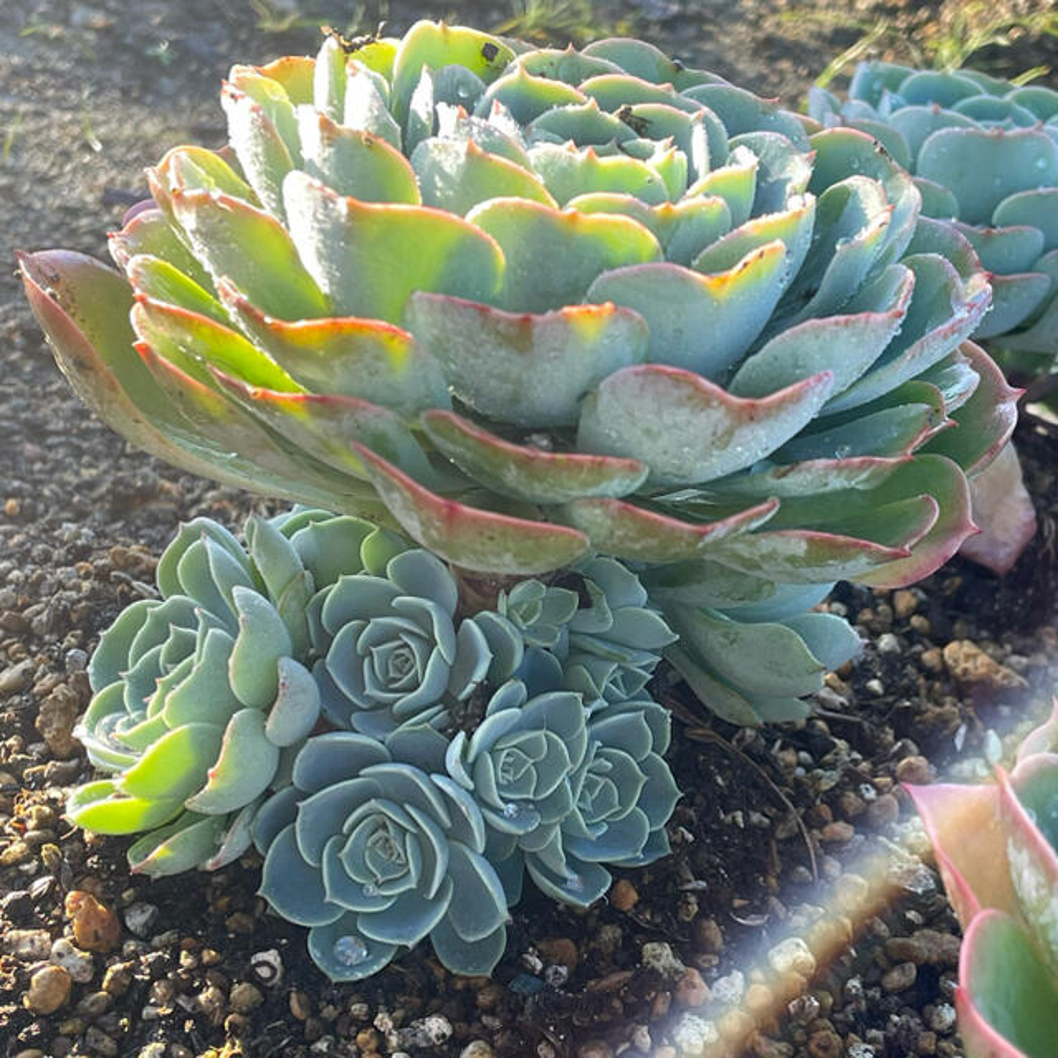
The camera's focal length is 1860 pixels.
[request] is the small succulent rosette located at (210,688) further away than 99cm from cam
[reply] no
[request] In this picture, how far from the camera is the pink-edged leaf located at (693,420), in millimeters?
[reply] 349mm
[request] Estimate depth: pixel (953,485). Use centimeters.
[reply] 40.1cm
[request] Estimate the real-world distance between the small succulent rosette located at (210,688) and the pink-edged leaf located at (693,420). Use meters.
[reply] 0.134m
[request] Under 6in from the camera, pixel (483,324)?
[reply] no
